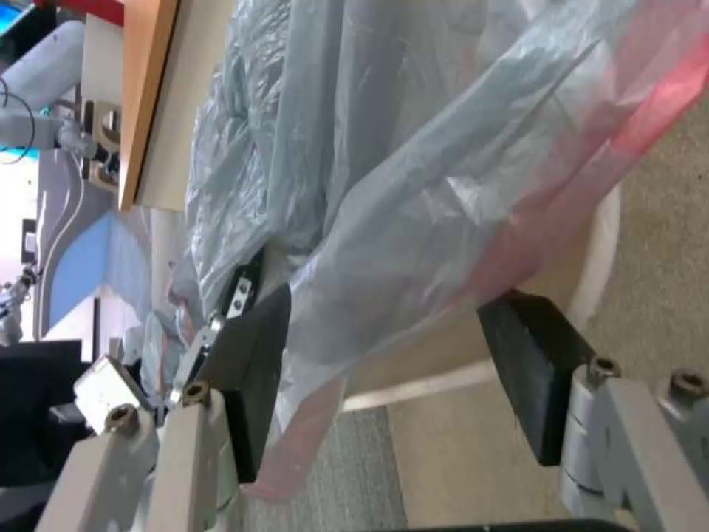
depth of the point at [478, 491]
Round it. It's 52 cm away.
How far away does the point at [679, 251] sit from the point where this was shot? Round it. Depth: 36 cm.
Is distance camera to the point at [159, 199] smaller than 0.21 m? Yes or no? No
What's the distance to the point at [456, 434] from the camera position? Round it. Its depth is about 55 cm.
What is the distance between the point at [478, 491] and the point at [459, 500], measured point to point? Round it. ~4 cm
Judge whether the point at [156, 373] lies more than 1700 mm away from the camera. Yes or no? No
